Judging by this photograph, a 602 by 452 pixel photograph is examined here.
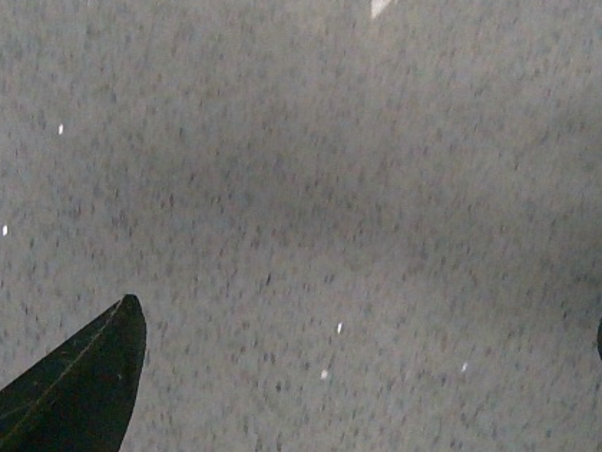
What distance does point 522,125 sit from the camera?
1.011ft

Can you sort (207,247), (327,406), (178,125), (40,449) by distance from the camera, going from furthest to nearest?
(178,125) > (207,247) > (327,406) > (40,449)

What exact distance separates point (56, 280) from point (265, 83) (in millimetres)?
149

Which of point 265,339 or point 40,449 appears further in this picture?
point 265,339

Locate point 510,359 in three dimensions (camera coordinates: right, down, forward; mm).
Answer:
(100, 63, 271)

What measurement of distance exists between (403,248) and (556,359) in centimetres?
8.9

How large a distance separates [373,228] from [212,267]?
0.271ft

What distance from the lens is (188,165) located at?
303mm

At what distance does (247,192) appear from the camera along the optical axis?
29.7 cm

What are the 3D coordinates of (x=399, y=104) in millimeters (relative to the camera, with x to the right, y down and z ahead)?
(54, -67, 312)

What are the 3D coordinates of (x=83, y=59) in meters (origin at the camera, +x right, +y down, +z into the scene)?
(-0.123, -0.094, 0.322)

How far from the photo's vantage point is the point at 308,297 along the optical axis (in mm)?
281

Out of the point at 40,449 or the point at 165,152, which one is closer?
the point at 40,449

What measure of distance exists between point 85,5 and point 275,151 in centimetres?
14.8

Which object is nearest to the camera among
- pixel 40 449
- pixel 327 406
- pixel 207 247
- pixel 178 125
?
pixel 40 449

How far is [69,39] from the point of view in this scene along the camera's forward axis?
1.070ft

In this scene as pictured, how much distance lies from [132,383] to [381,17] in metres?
0.284

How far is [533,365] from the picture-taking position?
0.270 meters

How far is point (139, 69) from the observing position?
0.320 metres

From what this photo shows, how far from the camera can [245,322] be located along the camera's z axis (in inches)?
10.92

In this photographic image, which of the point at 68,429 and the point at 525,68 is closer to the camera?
the point at 68,429

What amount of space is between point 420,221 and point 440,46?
0.352 feet

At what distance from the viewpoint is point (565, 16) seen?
0.328m
